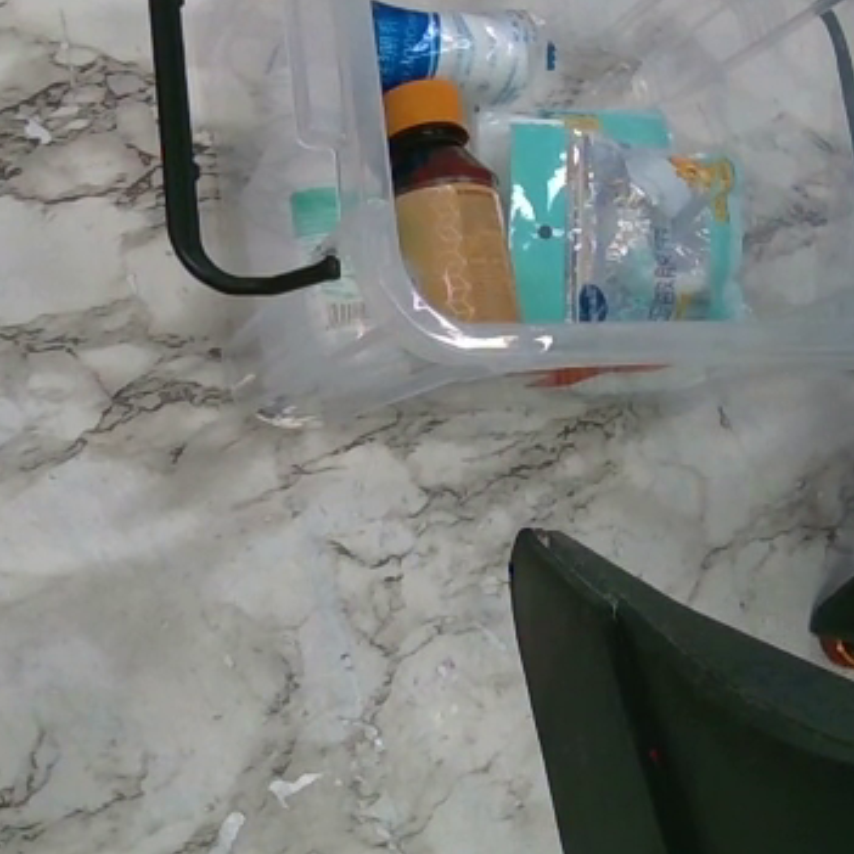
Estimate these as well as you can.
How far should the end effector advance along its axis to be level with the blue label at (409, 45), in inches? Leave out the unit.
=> 8.7
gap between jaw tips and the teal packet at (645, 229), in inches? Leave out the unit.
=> 9.5
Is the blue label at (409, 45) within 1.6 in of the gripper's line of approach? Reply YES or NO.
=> NO
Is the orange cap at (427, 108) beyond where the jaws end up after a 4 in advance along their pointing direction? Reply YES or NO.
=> YES
